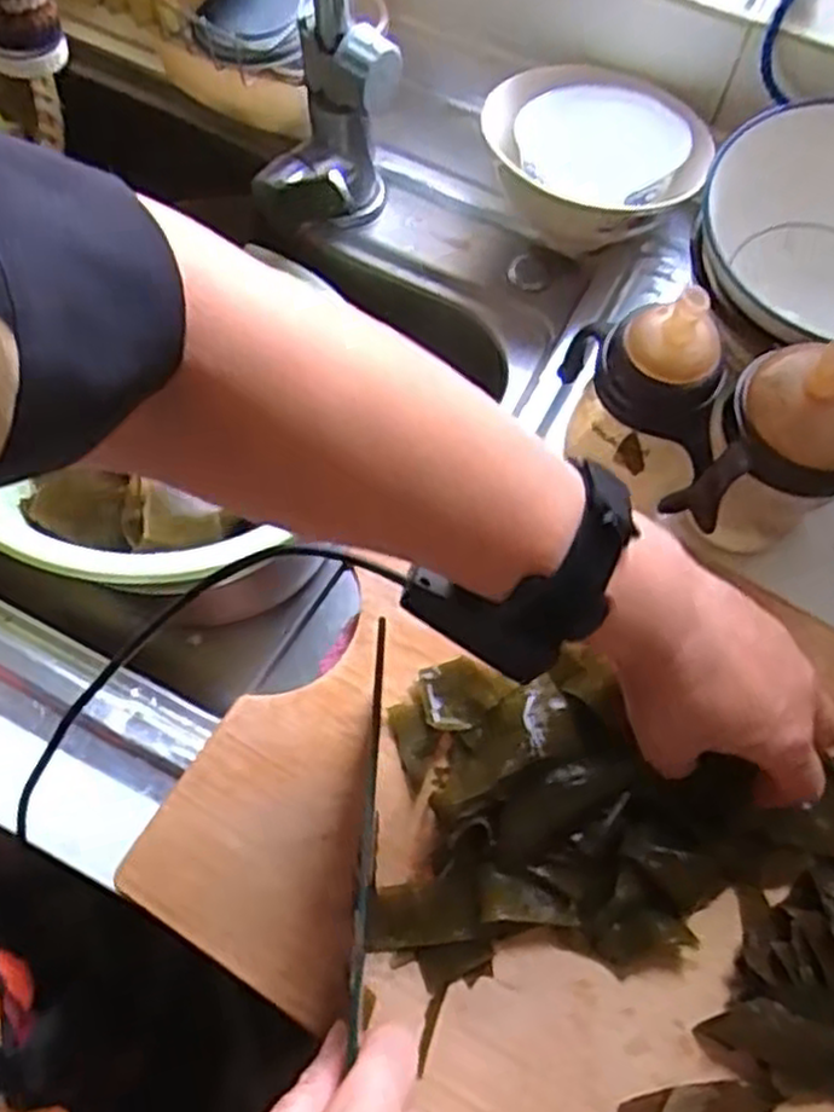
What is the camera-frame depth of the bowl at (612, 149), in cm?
58.9
